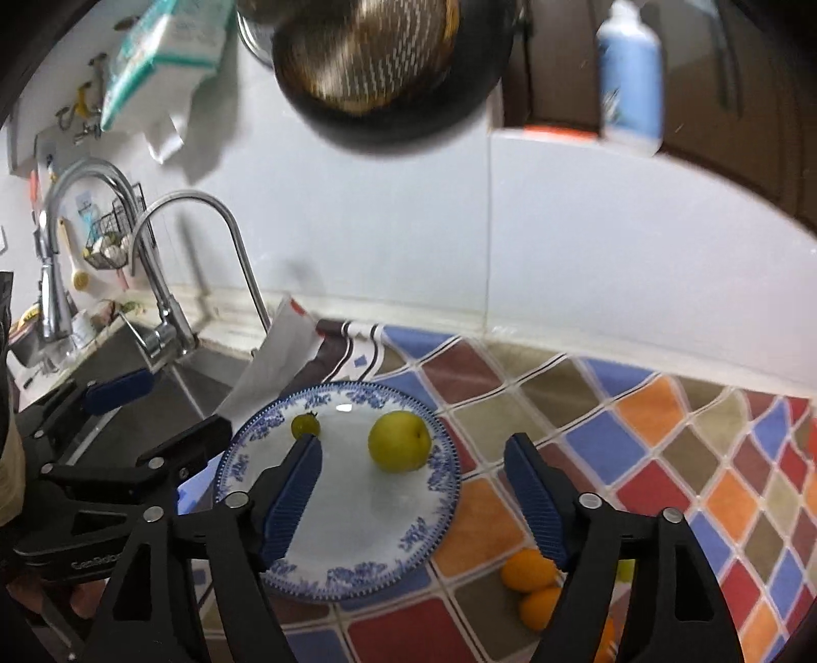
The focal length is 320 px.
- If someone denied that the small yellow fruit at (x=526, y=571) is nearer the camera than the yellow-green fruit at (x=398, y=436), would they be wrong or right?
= wrong
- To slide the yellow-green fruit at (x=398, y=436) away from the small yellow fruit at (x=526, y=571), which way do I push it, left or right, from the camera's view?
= left
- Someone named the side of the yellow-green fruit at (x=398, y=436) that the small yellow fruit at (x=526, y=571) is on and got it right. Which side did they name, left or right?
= right
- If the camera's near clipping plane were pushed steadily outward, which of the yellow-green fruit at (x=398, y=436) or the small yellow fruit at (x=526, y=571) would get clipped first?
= the small yellow fruit
